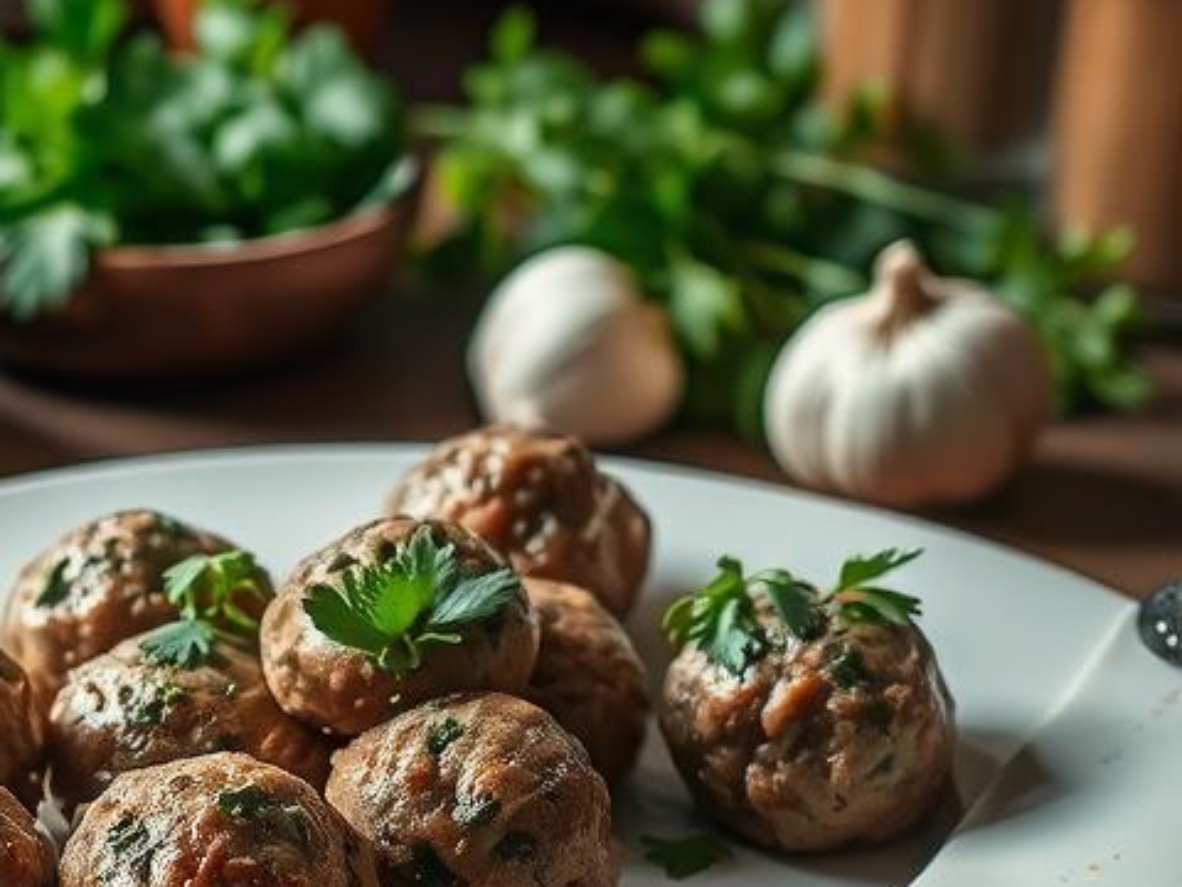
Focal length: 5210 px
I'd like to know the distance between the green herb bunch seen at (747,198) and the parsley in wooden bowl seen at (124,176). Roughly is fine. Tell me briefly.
It comes to 126 millimetres.
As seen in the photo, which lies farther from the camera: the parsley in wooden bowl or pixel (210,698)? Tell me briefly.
It would be the parsley in wooden bowl.
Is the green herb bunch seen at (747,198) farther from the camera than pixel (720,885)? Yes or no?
yes
